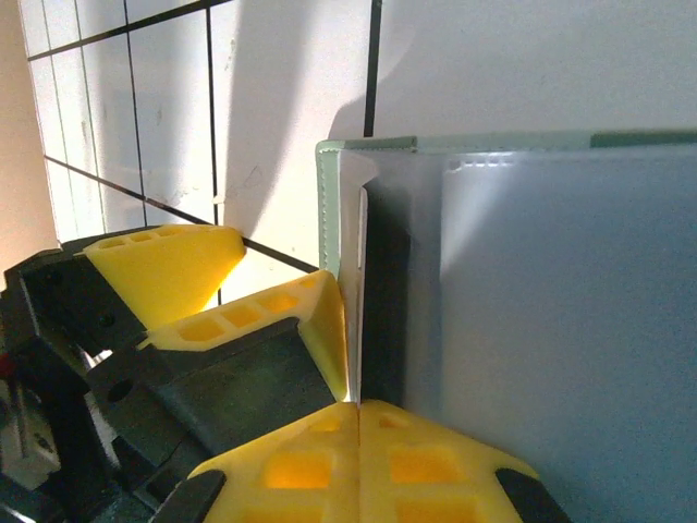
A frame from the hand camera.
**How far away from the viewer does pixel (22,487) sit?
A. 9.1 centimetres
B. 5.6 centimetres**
A

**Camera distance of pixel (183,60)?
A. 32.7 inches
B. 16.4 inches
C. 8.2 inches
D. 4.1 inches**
C

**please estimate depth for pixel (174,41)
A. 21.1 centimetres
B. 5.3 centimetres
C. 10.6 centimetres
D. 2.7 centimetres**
A

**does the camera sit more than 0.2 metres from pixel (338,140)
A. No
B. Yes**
A

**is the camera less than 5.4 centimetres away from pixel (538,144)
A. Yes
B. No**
B

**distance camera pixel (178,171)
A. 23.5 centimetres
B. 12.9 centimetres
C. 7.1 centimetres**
A

